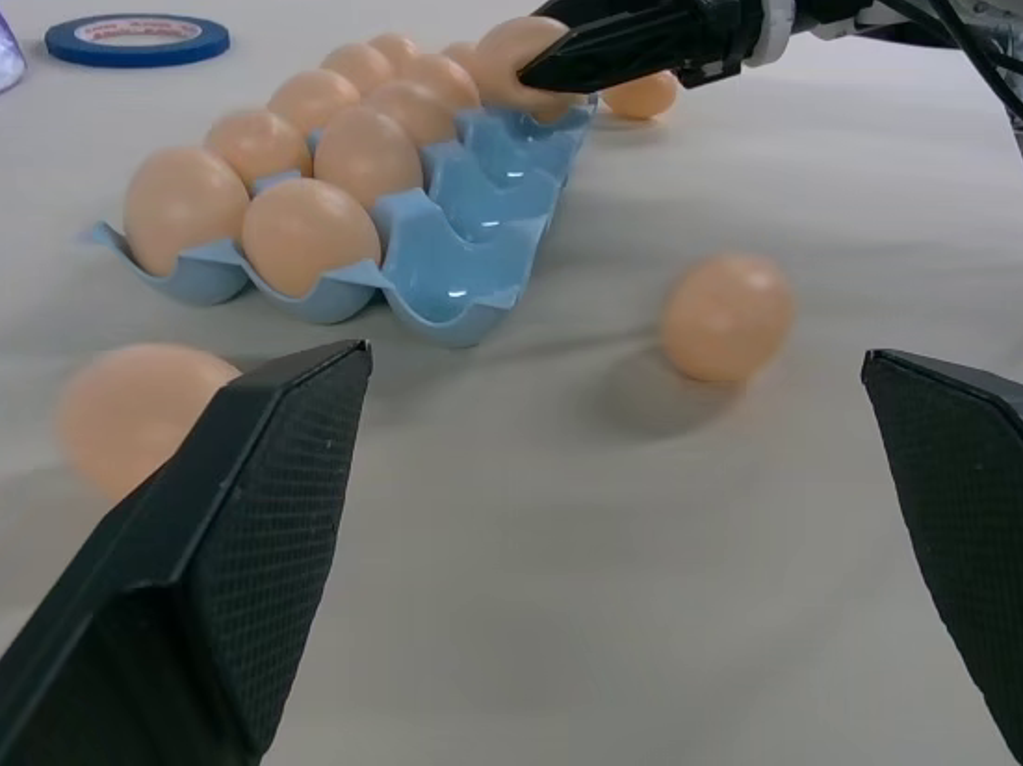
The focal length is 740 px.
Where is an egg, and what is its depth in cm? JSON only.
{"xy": [186, 201], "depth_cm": 23.6}
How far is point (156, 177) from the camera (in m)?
0.237
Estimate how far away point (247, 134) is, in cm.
26.5
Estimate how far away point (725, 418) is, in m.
0.231
